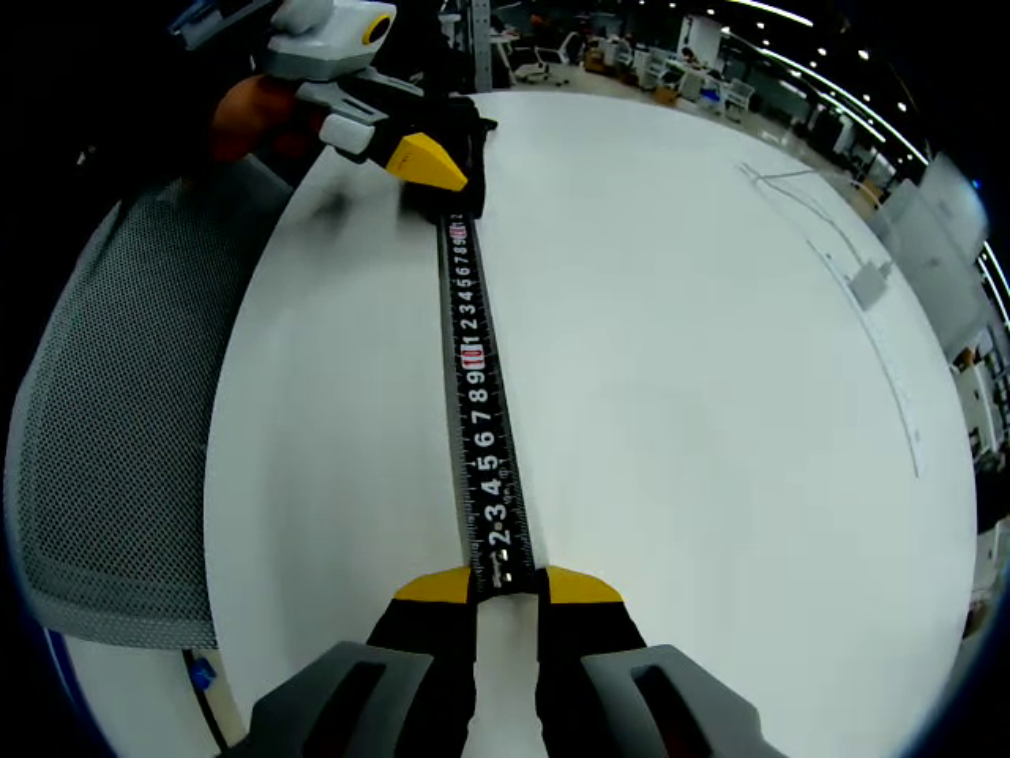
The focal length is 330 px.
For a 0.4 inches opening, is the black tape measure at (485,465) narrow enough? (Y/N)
N

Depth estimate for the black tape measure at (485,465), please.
13 centimetres

